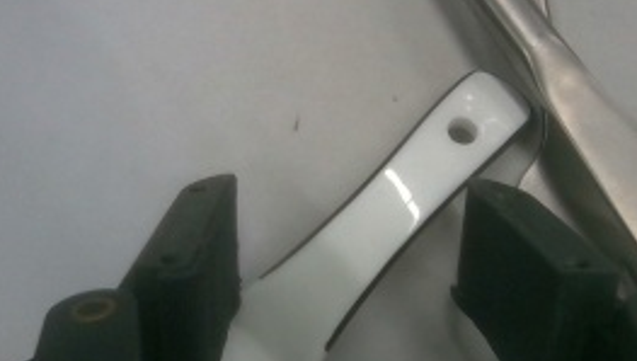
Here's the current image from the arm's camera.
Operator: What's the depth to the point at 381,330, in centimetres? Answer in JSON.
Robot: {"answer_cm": 11.0}
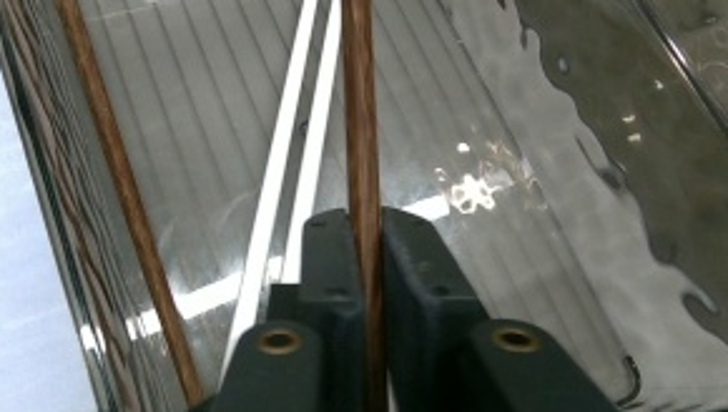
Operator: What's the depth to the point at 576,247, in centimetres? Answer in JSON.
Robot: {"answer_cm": 20.3}
